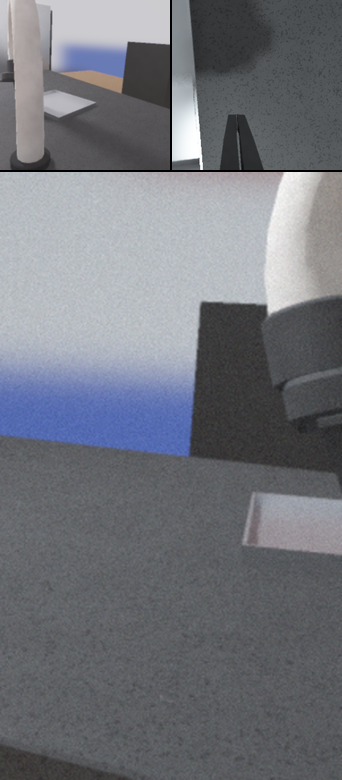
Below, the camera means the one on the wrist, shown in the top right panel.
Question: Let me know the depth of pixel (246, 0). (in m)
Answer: Estimated at 0.178 metres.

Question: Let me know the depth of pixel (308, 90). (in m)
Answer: Estimated at 0.228 metres.

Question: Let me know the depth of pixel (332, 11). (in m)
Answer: Estimated at 0.215 metres.

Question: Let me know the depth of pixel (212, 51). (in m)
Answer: Estimated at 0.177 metres.

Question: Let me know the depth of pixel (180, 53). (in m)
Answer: Estimated at 0.163 metres.

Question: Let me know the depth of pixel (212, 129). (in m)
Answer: Estimated at 0.196 metres.

